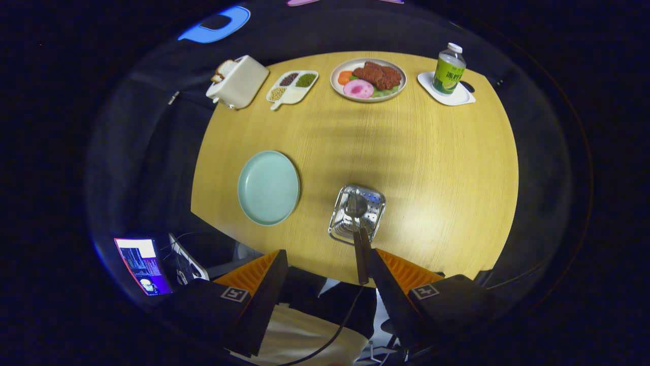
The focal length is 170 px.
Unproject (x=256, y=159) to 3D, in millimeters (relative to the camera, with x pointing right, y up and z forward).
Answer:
(-198, 93, 418)

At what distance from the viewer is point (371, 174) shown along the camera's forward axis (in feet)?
1.13

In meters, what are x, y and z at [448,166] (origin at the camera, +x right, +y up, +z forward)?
(0.258, 0.058, 0.291)

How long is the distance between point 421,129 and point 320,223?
0.34 metres

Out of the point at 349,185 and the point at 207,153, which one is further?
the point at 207,153

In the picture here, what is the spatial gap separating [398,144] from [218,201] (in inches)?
23.08

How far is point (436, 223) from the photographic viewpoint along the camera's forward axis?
0.953ft

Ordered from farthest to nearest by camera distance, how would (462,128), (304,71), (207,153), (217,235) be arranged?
(217,235), (207,153), (304,71), (462,128)

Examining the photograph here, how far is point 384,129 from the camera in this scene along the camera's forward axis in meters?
0.34

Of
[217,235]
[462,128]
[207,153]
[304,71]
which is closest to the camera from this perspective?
[462,128]

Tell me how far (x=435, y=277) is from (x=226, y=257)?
1714 mm

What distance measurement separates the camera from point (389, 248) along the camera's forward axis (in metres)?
0.32

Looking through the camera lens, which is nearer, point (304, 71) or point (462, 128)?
point (462, 128)

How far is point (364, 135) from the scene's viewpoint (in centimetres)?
35.5

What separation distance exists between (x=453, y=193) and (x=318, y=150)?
0.33 m

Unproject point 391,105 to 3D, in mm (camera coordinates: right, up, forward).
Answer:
(153, 233, 336)

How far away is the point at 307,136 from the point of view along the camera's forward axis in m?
0.40

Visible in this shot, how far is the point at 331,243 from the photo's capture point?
0.36 metres

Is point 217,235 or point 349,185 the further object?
point 217,235

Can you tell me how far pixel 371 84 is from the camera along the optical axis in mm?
336

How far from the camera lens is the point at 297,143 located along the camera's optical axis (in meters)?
0.41

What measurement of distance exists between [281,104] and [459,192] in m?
0.55

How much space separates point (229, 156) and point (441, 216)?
25.32 inches
